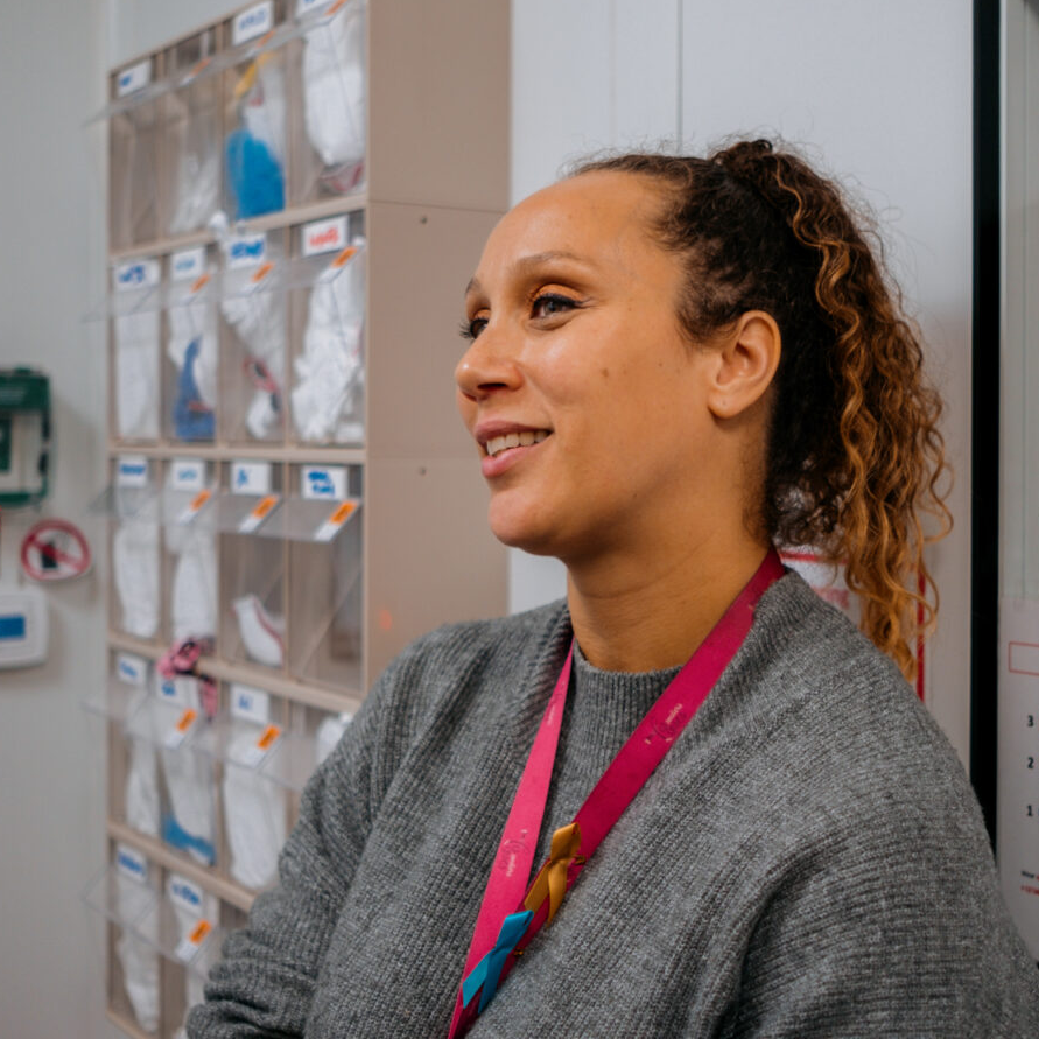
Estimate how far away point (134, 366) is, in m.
2.404
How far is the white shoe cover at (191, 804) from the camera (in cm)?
223.4
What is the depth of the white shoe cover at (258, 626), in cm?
202.9
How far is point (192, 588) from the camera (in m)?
2.211
